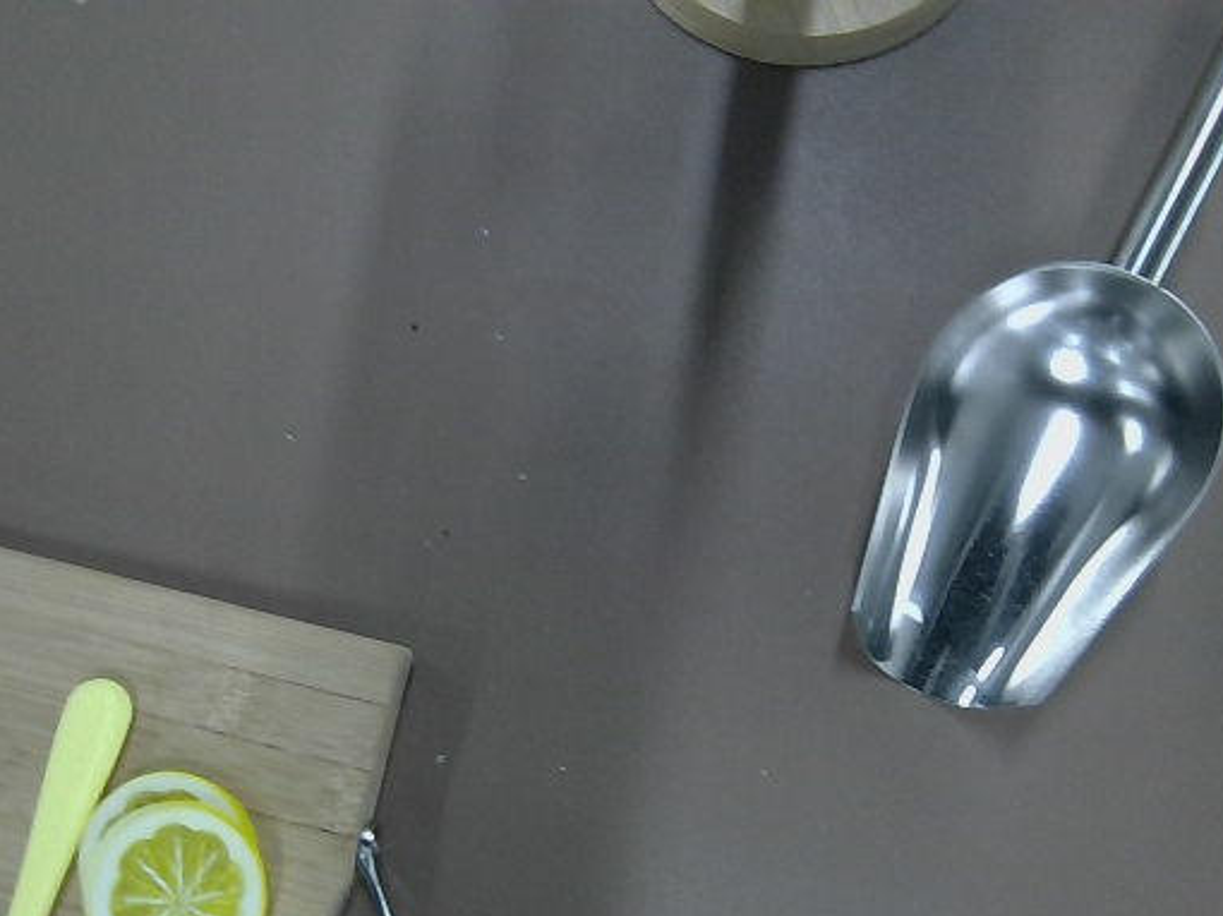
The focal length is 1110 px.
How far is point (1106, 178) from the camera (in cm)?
40.1
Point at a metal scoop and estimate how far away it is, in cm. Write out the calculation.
Pixel: (1063, 430)
Endpoints: (1004, 282), (1219, 448)
Size in pixels = sqrt((1219 - 1004)^2 + (448 - 282)^2) = 272 px
Real size: about 8.5 cm
Depth = focal length * real size / size in pixels = 1110 * 8.5 / 272 = 34.7 cm
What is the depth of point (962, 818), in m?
0.380
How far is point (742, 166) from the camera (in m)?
0.406
